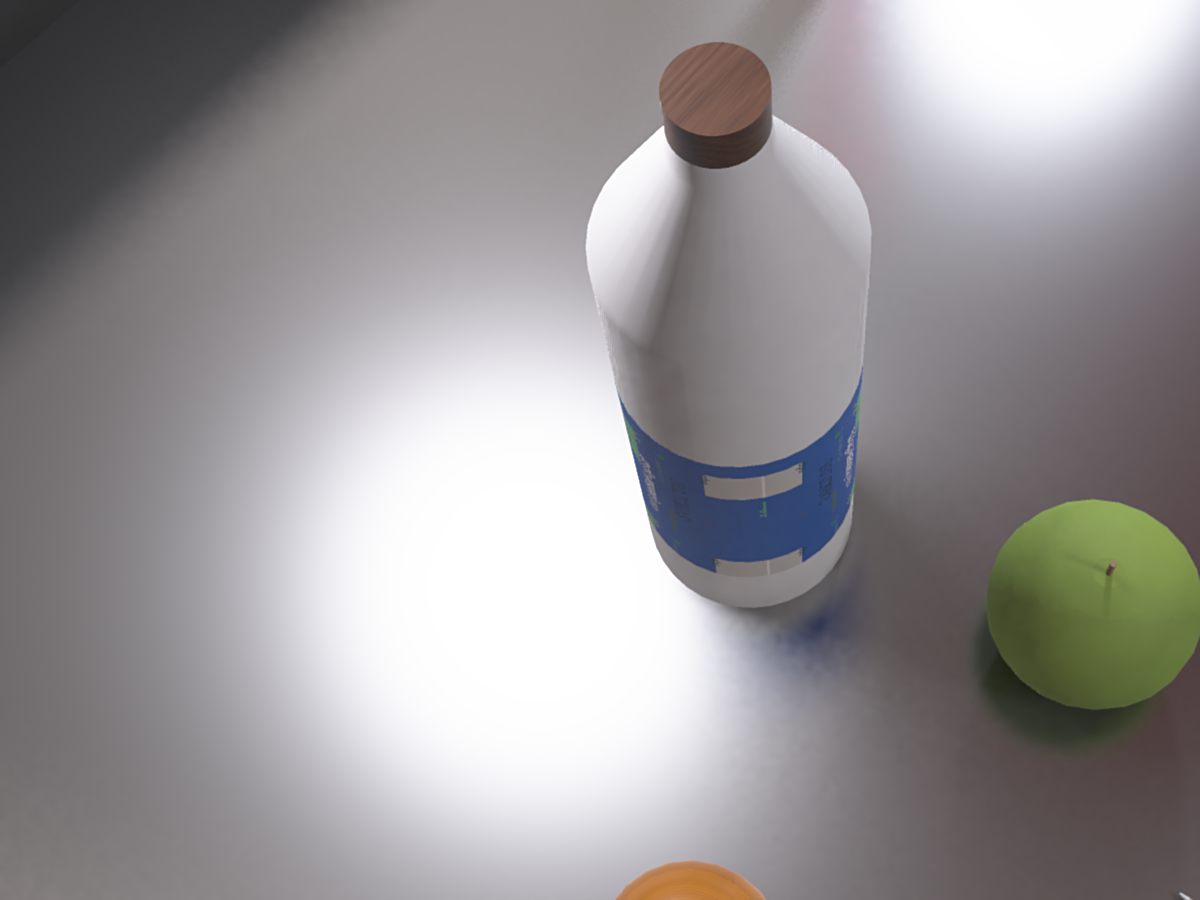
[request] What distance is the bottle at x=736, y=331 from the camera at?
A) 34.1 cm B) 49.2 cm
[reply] B
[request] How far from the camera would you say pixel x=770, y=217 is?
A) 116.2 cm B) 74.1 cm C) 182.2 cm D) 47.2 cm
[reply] D
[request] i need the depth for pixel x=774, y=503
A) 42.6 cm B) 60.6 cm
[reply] B
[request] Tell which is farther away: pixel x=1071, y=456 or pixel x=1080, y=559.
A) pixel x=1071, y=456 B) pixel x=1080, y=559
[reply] A
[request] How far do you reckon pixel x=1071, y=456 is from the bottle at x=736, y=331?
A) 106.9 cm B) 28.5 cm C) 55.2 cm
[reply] B
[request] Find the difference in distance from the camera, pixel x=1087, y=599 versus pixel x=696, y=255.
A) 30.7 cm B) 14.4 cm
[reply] B
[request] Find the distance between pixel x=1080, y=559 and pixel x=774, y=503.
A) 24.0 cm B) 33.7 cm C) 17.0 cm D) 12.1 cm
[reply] D
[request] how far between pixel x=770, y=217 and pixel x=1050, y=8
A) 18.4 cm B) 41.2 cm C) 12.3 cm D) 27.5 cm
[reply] B
